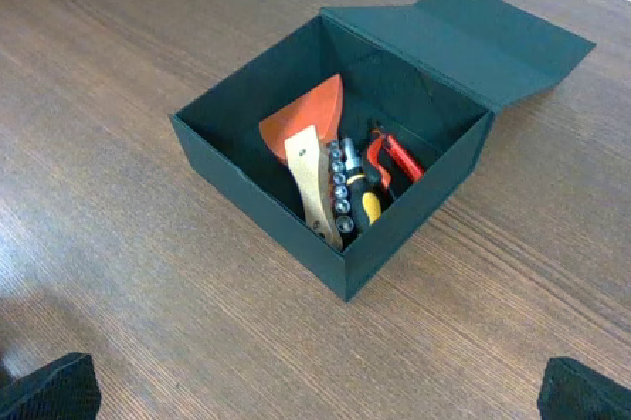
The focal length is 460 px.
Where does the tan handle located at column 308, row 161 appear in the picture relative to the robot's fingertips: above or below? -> Above
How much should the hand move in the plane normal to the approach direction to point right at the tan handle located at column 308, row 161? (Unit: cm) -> Left 1.0cm and down 5.7cm
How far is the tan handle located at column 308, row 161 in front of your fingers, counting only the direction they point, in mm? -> 315mm
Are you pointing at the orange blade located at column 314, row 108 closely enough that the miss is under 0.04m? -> Yes
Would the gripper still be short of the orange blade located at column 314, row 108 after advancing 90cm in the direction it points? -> No
